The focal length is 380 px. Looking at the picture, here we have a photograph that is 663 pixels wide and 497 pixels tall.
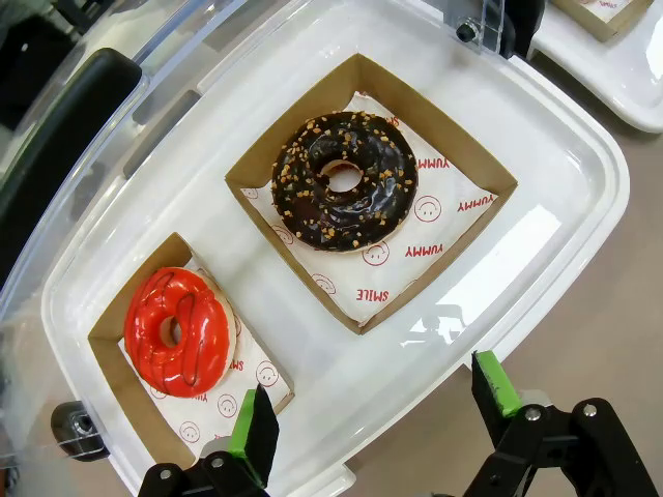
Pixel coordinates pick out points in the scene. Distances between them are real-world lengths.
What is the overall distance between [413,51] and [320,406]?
259 mm

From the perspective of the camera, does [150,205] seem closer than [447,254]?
No

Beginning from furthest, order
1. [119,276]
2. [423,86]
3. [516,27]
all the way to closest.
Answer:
[119,276] → [423,86] → [516,27]

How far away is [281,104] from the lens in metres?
0.273

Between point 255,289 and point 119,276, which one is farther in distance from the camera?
point 119,276

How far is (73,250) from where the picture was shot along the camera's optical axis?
0.981 ft

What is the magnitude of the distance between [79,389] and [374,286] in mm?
256

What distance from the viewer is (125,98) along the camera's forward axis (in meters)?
0.071

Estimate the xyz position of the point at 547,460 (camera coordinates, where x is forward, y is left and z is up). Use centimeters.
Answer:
(8.9, -6.6, -6.3)

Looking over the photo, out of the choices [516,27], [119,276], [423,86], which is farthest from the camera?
[119,276]

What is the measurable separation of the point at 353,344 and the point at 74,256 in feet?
0.886

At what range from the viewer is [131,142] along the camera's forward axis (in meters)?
0.289

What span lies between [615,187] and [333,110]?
7.95 inches

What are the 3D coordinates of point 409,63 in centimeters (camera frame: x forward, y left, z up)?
(24.7, -5.8, 13.9)

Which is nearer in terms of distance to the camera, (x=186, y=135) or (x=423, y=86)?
(x=423, y=86)

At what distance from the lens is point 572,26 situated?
8.74 inches

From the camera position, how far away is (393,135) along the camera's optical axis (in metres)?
0.222

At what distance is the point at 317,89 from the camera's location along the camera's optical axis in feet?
0.769

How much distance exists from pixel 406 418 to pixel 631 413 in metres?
0.172

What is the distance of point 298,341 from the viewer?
0.796 feet

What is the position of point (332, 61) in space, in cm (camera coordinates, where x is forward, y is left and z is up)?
(26.7, -0.1, 15.0)

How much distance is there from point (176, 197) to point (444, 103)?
21.4 centimetres

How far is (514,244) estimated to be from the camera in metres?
0.219
